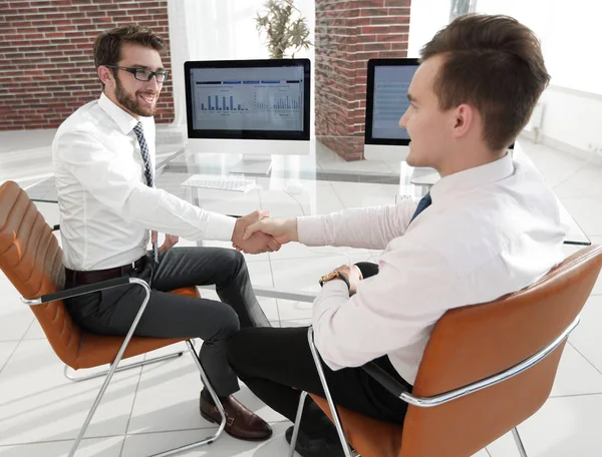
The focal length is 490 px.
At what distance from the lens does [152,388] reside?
6.54 feet

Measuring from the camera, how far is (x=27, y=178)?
4.69m

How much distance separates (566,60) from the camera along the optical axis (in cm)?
532

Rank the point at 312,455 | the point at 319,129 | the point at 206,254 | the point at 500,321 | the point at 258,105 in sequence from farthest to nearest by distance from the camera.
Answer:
the point at 319,129, the point at 258,105, the point at 206,254, the point at 312,455, the point at 500,321

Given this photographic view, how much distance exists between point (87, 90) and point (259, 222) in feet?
20.1

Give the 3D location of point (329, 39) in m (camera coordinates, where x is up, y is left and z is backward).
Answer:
(1.97, -0.30, -5.13)

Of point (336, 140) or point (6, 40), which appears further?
point (6, 40)

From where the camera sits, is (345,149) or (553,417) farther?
(345,149)

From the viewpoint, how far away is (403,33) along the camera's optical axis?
4562 millimetres

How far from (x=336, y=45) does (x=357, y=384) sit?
4.36 metres

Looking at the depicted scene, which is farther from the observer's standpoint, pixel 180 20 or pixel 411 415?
pixel 180 20

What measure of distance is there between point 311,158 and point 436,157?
5.61 ft

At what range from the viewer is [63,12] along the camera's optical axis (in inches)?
254

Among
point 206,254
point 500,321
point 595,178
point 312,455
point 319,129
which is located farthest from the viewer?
point 319,129

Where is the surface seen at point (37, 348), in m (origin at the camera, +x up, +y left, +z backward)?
(-0.55, 1.21, -2.26)

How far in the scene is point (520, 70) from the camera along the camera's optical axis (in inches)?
34.4

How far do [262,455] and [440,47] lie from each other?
4.54 ft

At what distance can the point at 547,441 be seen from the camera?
1679mm

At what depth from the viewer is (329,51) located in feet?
16.9

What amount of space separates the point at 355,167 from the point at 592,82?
381cm

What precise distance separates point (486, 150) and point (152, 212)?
3.43ft

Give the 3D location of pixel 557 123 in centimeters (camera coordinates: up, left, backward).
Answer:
(117, -285, -547)

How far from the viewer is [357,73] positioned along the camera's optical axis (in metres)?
4.62
